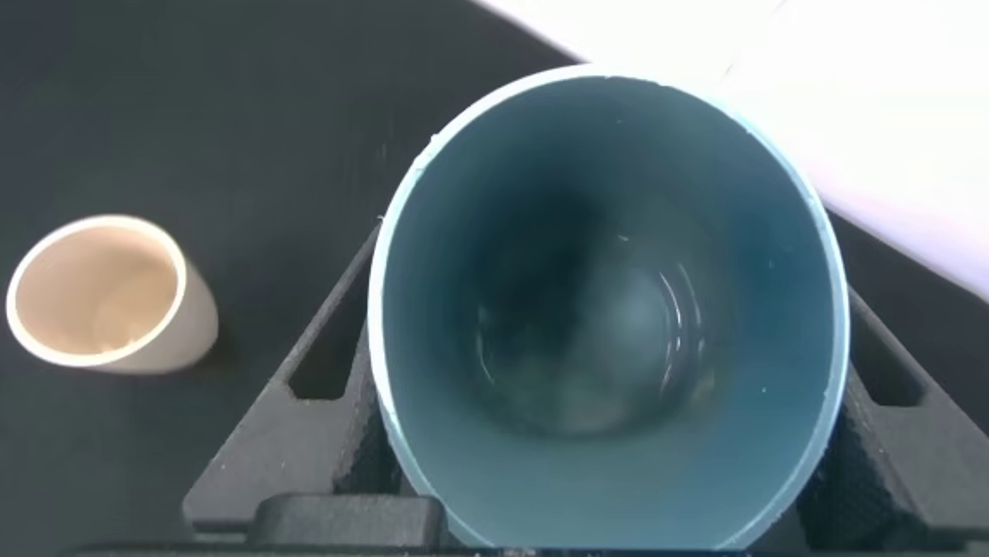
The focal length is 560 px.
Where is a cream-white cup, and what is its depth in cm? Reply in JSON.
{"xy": [112, 310], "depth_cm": 35.0}
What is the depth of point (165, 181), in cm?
40.4
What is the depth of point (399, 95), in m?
0.47
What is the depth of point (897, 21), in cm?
39.3
